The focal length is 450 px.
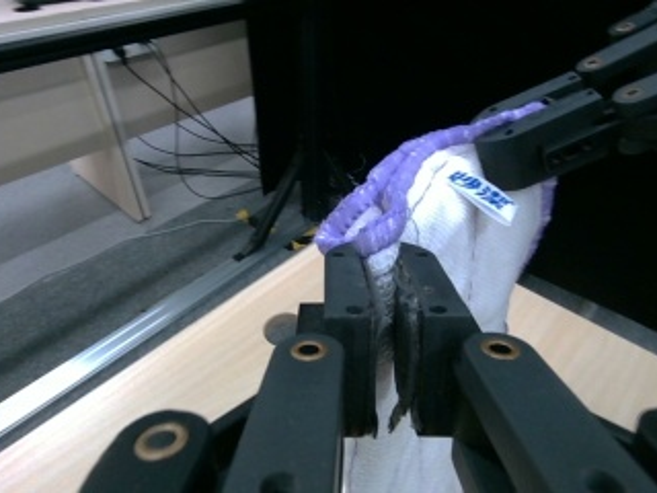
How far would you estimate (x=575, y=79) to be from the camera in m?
0.16

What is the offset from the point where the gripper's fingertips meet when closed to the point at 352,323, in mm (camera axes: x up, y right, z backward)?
(-6, -9, 37)

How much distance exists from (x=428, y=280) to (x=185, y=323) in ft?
4.37

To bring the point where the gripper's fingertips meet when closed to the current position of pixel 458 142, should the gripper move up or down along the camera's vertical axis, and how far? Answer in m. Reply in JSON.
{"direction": "up", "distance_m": 0.045}

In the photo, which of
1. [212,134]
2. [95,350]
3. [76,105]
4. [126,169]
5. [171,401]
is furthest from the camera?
[212,134]

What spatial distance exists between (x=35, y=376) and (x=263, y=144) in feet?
3.05

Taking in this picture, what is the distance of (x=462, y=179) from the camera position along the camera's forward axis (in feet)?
0.49

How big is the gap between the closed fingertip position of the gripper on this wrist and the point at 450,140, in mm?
71

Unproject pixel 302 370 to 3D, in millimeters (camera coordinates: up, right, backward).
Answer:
(-18, -4, -64)

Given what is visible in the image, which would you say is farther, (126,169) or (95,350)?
(126,169)

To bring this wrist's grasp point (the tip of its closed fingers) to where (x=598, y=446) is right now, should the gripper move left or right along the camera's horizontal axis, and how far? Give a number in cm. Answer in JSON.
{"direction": "right", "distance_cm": 1.7}

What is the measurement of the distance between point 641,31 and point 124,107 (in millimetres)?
1613

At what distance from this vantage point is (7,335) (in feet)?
4.24

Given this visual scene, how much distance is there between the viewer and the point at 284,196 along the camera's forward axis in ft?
5.01

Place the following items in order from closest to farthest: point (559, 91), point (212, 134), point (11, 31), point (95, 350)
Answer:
point (559, 91) < point (11, 31) < point (95, 350) < point (212, 134)

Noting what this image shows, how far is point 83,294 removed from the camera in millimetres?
1423

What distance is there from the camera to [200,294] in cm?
140.4

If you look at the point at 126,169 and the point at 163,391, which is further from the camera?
the point at 126,169

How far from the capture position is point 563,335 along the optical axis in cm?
50.1

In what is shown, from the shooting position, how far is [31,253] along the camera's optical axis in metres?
1.57

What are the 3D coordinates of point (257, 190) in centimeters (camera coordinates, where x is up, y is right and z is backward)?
(23.7, -29.6, -188.5)

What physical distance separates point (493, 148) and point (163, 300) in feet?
4.53

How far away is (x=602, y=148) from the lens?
142mm

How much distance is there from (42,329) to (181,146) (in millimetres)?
1130

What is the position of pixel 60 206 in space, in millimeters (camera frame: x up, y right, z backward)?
(160, -1070, -1802)

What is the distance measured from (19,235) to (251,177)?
0.89 meters

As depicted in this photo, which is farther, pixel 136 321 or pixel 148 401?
pixel 136 321
